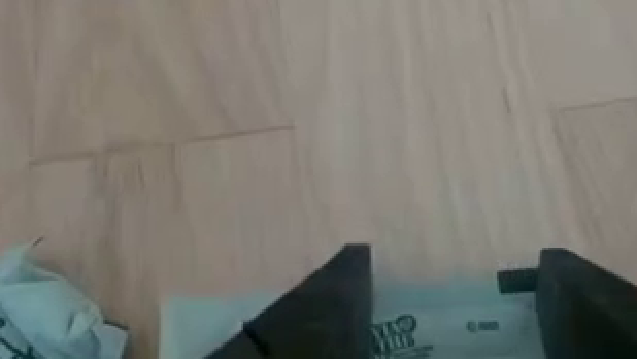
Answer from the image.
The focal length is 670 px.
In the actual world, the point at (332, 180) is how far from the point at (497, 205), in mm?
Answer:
~26 millimeters
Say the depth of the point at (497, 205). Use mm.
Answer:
~102 millimeters
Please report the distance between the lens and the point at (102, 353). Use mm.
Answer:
~96 millimeters
